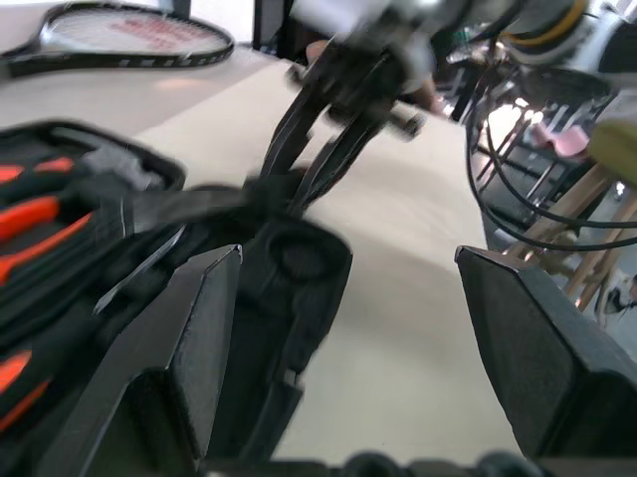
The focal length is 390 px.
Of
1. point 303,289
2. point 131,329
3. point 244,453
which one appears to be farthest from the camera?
point 303,289

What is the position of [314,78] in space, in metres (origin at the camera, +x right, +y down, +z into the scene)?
(-0.003, -0.100, 0.236)

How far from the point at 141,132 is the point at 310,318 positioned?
9.55 inches

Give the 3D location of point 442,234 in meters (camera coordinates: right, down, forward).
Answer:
(0.120, -0.007, 0.379)

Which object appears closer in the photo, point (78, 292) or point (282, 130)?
point (78, 292)

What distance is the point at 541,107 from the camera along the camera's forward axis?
35.8 cm

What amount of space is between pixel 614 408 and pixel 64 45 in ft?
1.842

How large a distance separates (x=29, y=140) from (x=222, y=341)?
28.1 centimetres

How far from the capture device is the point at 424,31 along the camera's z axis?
0.721 feet

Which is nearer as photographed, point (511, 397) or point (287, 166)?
point (511, 397)

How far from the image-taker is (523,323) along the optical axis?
7.3 centimetres

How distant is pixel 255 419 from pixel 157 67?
17.86 inches

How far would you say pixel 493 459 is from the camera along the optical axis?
0.178 ft

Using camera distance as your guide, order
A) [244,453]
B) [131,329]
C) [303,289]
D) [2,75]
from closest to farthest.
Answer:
[131,329] → [244,453] → [303,289] → [2,75]

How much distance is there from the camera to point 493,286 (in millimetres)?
86

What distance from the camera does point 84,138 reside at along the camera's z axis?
0.292 metres

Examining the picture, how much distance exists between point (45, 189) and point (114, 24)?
40.8cm

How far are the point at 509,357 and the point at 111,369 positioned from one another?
0.072m

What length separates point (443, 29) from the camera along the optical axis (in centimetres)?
23.0

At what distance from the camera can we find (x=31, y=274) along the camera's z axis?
18.8cm

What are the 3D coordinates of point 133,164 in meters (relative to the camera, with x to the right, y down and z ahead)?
(-0.136, -0.057, 0.286)

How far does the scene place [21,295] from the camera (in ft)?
0.585

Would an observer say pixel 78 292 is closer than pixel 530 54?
Yes
